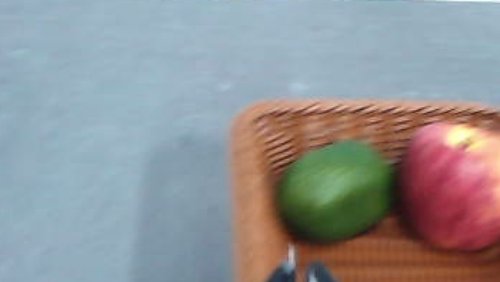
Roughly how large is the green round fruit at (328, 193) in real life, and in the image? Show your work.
True span ≈ 7.1 cm
Edge pixels: (278, 209), (392, 174)
Apparent span = √((392 − 278)² + (209 − 174)²) = 119 px
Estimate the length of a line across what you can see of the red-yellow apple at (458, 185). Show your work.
True span ≈ 7.4 cm
Edge pixels: (444, 246), (473, 128)
Apparent span = √((473 − 444)² + (246 − 128)²) = 122 px
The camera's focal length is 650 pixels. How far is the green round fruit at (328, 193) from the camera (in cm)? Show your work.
Depth = focal length × true span ÷ apparent span = 650 × 7.1 ÷ 119 = 38.8 cm
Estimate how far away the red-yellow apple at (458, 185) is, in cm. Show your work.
Depth = focal length × true span ÷ apparent span = 650 × 7.4 ÷ 122 = 39.4 cm
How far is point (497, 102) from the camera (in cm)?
58.3
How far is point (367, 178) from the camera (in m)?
0.377
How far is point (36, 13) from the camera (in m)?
0.656
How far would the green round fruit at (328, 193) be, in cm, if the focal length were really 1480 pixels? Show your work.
Depth = focal length × true span ÷ apparent span = 1480 × 7.1 ÷ 119 = 88.3 cm
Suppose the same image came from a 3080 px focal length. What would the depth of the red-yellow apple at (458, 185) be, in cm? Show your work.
Depth = focal length × true span ÷ apparent span = 3080 × 7.4 ÷ 122 = 186.8 cm
